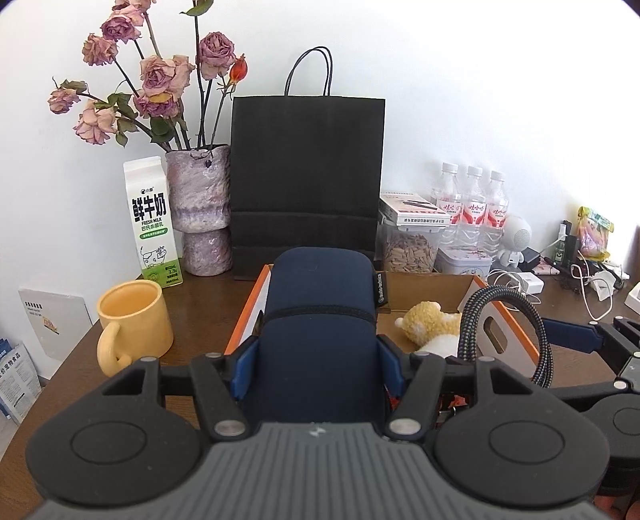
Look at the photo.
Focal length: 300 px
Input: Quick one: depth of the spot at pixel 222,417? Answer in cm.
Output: 6.3
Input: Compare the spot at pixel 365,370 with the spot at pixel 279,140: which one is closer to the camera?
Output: spot at pixel 365,370
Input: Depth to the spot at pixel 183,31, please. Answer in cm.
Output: 43.1
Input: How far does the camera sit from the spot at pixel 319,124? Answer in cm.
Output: 44.4
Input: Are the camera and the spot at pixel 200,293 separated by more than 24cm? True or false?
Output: true
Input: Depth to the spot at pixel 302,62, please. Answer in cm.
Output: 47.4
